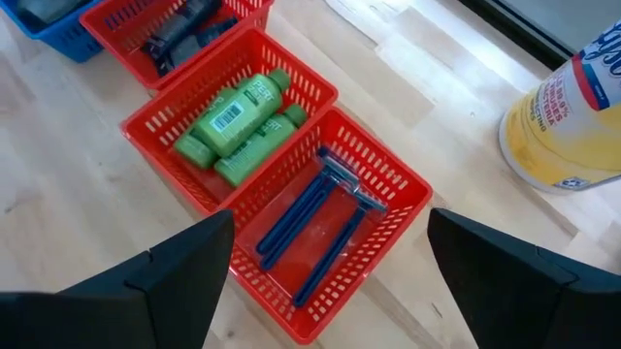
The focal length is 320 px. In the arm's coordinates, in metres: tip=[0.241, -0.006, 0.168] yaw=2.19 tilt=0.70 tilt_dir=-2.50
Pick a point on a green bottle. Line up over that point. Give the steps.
Green bottle: pixel (236, 166)
Where the gripper would land: (325, 264)
Gap right in the picture ≈ -0.077 m
Gap up in the picture ≈ 0.081 m
Picture right, in the arm's axes = (cos(yaw), sin(yaw)) = (cos(2.19), sin(2.19)) = (-0.580, 0.814)
Picture up, in the arm's axes = (-sin(yaw), cos(yaw)) = (-0.814, -0.580)
Move = gap right × picture right + gap up × picture up = -0.077 × (-0.580, 0.814) + 0.081 × (-0.814, -0.580) = (-0.021, -0.110) m
Goal = tip + move = (0.241, -0.006) + (-0.021, -0.110) = (0.220, -0.116) m
Length of the move = √((-0.021)² + (-0.110)²) = 0.112 m
Already lined up (within 0.02 m)? 0.112 ≥ 0.02, so no
